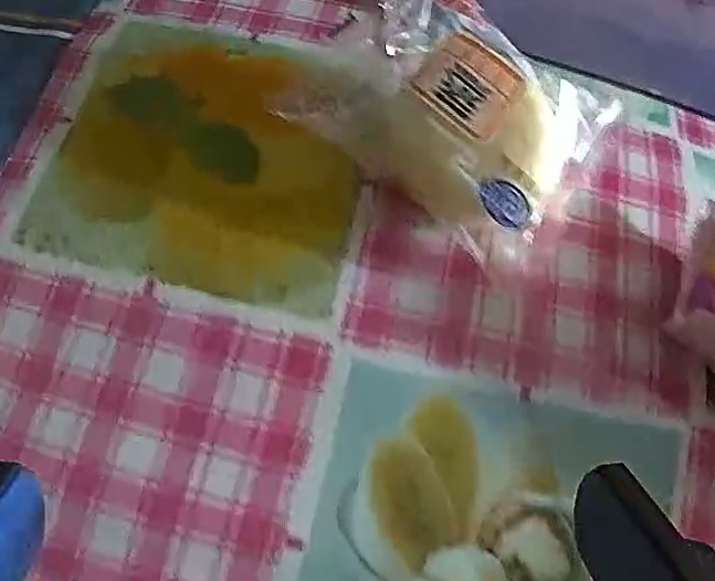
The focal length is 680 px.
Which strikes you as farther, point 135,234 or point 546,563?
point 135,234

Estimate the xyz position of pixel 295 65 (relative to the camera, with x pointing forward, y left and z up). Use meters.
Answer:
(0.257, 0.024, 0.089)

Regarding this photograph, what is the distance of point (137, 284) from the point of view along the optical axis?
0.693 feet

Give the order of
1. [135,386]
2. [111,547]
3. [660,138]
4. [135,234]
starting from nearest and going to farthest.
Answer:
[111,547] → [135,386] → [135,234] → [660,138]

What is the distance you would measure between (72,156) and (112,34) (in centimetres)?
6.5

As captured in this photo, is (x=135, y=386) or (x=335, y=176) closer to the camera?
(x=135, y=386)

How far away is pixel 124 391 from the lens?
19.6 cm

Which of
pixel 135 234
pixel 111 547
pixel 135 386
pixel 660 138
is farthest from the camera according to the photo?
pixel 660 138

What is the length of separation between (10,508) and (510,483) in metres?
0.146

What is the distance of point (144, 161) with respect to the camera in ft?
0.760

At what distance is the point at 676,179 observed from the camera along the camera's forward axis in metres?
0.253

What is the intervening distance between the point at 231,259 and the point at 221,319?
22 mm

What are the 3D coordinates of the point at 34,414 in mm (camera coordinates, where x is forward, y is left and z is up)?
(189, 98, -39)

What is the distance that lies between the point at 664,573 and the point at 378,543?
0.376ft

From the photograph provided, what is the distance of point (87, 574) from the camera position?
0.561ft

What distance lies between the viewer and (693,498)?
0.198m

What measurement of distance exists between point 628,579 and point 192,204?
18.2 centimetres

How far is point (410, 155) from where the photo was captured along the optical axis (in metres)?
0.208

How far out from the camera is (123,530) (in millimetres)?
178

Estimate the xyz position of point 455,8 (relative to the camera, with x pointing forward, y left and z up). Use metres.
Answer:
(0.207, -0.033, 0.092)

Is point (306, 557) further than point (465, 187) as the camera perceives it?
No

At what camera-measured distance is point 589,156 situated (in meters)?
0.250

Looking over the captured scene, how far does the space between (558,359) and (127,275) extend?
143mm
